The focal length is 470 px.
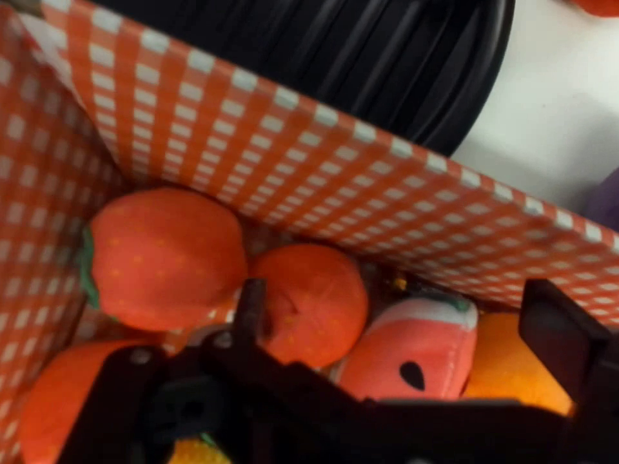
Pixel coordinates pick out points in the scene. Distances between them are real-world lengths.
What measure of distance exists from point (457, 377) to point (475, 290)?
0.161 feet

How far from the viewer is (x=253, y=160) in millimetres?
149

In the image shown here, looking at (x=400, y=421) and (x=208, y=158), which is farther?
(x=208, y=158)

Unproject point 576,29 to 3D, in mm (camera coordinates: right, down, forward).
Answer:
(141, -107, 252)

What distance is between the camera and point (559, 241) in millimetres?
139

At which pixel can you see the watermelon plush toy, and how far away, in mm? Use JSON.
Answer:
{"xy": [411, 354], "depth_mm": 171}

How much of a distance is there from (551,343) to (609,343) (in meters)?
0.025

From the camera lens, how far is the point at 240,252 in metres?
0.179

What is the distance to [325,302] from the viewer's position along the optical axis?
0.576ft

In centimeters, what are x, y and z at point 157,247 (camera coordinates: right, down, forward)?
(-5.2, 0.5, 16.0)

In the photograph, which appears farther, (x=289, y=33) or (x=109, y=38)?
(x=289, y=33)

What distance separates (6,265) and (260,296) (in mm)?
81

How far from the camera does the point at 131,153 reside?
0.573 ft

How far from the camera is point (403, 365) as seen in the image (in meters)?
0.170

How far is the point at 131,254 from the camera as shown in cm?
15.9

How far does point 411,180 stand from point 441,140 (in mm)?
77

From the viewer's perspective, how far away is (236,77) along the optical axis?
112 millimetres

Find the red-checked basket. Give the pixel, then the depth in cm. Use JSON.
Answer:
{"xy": [274, 141], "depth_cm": 13.4}

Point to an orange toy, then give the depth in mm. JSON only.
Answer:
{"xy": [509, 361], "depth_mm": 188}
